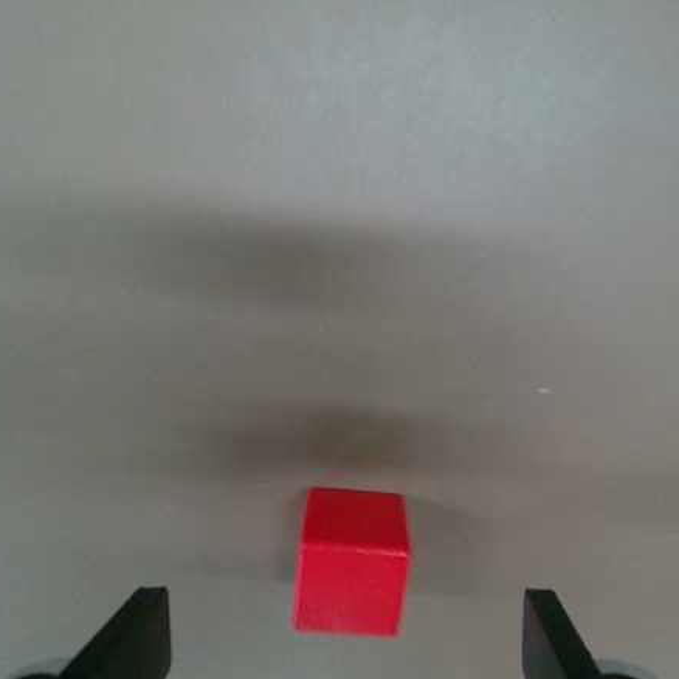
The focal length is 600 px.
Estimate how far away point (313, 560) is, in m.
0.26
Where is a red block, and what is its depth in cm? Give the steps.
Position in the image: (352, 563)
Edge pixels: (347, 634), (359, 490)
Span in the image = sqrt((359 - 347)^2 + (634 - 490)^2) = 144 px
Physical span: about 6.7 cm
Depth = focal length * physical span / span in the image = 600 * 6.7 / 144 = 27.9 cm
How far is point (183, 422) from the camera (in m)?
0.29
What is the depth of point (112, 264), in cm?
26.2
